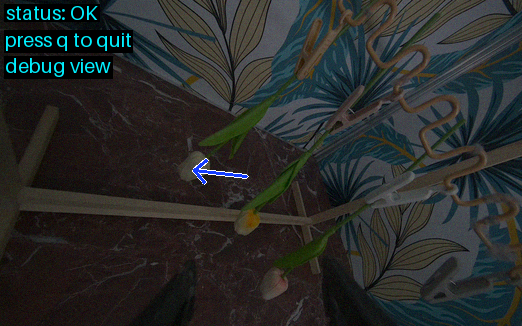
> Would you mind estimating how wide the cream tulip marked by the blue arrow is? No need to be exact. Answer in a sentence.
It's about 3 cm across.
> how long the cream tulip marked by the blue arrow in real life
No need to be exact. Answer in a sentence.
I'd guess 5 cm.
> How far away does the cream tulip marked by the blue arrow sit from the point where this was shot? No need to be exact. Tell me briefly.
Looks like 26 cm.
